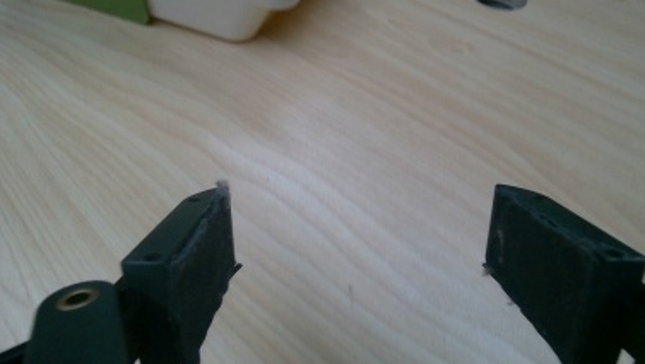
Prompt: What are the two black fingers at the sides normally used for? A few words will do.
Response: Gripping and holding objects

Prompt: Is the spot at pixel (x=139, y=231) less than 80 millimeters out from the lens? (Y/N)
Response: N

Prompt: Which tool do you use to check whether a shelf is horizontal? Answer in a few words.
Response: A spirit level

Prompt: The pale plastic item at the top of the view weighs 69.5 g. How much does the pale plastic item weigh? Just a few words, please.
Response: 69.5 g

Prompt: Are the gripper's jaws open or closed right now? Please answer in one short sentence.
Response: The gripper's jaws are open.

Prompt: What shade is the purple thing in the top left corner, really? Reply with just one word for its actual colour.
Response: Green

